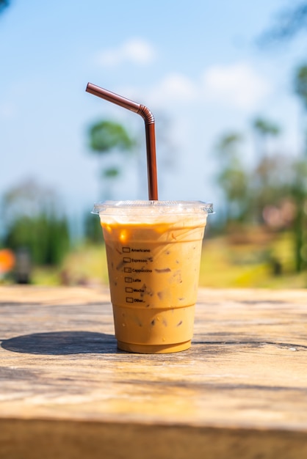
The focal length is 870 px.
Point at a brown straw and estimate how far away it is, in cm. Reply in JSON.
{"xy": [147, 131], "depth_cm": 72.3}
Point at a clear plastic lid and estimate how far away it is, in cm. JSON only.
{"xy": [152, 207], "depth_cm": 70.6}
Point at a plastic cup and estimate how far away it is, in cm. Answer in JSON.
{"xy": [153, 270], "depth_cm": 71.1}
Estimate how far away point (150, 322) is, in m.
0.718
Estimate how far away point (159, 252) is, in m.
0.709
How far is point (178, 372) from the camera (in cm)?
66.8
